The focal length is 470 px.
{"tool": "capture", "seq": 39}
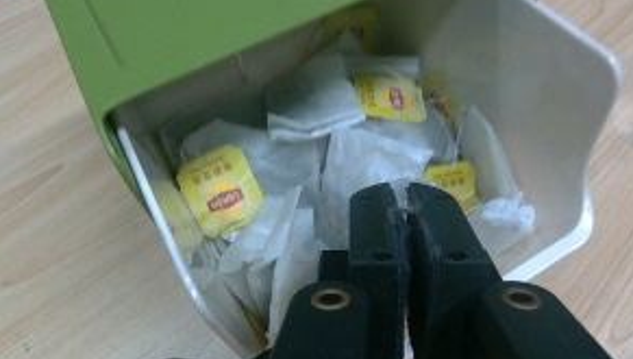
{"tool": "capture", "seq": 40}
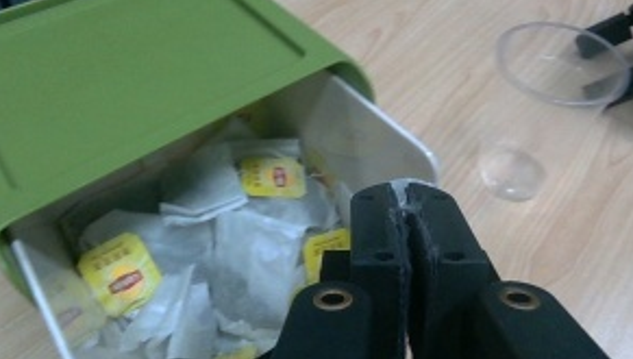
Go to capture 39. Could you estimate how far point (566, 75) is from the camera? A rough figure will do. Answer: 0.15 meters
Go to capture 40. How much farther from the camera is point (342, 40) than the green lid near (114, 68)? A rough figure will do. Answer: 0.22 meters
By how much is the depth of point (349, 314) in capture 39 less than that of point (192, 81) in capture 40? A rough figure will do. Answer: 0.12 meters
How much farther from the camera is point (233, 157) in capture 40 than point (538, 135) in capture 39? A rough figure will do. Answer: 0.08 meters
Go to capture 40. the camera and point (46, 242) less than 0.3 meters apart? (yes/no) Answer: yes
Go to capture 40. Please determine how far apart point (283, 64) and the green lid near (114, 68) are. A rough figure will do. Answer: 0.07 meters
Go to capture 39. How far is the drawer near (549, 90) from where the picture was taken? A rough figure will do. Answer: 0.16 meters
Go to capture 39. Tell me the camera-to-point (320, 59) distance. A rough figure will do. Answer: 0.21 meters
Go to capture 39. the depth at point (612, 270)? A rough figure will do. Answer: 0.22 meters
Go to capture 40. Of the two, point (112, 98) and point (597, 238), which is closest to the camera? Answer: point (112, 98)
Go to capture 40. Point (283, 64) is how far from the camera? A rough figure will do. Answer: 0.20 meters
